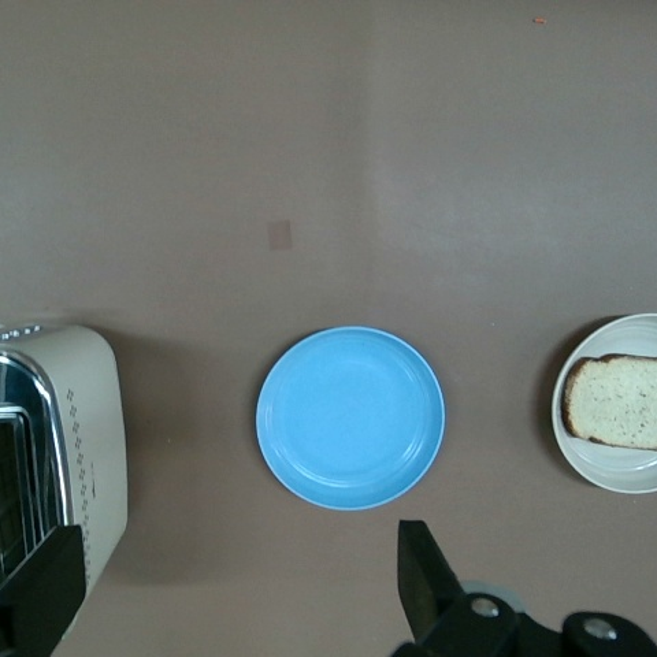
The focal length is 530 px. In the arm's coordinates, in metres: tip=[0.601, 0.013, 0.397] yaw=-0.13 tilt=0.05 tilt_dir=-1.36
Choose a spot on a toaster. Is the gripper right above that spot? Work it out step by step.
Toaster: pixel (89, 452)
Spot straight below the gripper: (262, 342)
Offset right in the picture ≈ -0.147 m
Offset up in the picture ≈ -0.073 m
Picture right, in the arm's axes = (cos(yaw), sin(yaw)) = (cos(-0.13), sin(-0.13)) = (0.992, -0.130)
Picture up, in the arm's axes = (-sin(yaw), cos(yaw)) = (0.130, 0.992)
Move = offset right * picture right + offset up * picture up = -0.147 * (0.992, -0.130) + (-0.073) * (0.130, 0.992) = (-0.155, -0.053) m
Target = tip + move = (0.601, 0.013) + (-0.155, -0.053) = (0.446, -0.040) m
Length of the move = sqrt((-0.155)^2 + (-0.053)^2) = 0.164 m
Lined up (within 0.02 m)? 0.164 >= 0.02, so no
